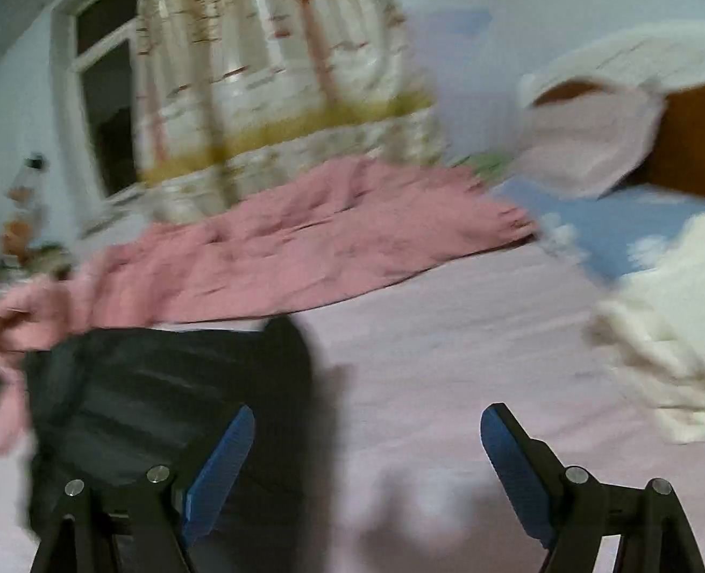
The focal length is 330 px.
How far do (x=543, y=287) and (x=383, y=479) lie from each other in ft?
1.233

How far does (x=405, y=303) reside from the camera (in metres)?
0.514

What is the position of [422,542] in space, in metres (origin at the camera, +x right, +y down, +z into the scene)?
(0.050, 0.183, 0.183)

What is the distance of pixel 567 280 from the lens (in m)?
0.451

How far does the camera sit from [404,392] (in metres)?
0.342

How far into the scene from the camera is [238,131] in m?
1.123

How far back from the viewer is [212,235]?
0.756m

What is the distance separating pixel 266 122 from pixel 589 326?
1175 millimetres

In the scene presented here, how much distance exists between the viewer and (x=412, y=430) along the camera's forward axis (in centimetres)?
28.9

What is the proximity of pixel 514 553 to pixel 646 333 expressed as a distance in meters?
0.223

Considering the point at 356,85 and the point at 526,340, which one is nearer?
the point at 526,340

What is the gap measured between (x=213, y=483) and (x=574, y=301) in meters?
0.484

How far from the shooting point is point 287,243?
2.243 feet

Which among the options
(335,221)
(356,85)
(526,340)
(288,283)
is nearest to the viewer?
(526,340)

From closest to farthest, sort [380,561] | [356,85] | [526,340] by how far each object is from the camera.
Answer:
[380,561] < [526,340] < [356,85]

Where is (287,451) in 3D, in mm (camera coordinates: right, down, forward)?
(-49, 122, 221)

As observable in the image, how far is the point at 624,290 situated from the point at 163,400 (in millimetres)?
435

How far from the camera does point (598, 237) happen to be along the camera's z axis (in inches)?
17.85

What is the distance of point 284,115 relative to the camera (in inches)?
42.25

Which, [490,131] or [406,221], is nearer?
[406,221]

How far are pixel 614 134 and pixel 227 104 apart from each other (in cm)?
126.9

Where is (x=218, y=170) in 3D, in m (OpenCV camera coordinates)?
(-0.523, -0.460, 1.163)
